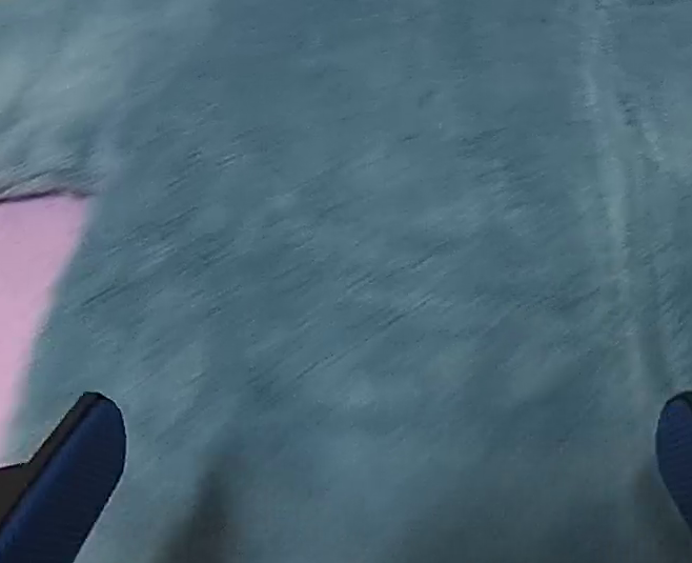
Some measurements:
**Who is nearer to the camera, the spot at 690,482 or the spot at 151,57?**
The spot at 690,482.

**If I drew a straight line from the spot at 690,482 to the spot at 219,93, how long would it be?**
~17.9 cm

**Is the spot at 219,93 further away from the camera than the spot at 665,530? Return a boolean.**
true

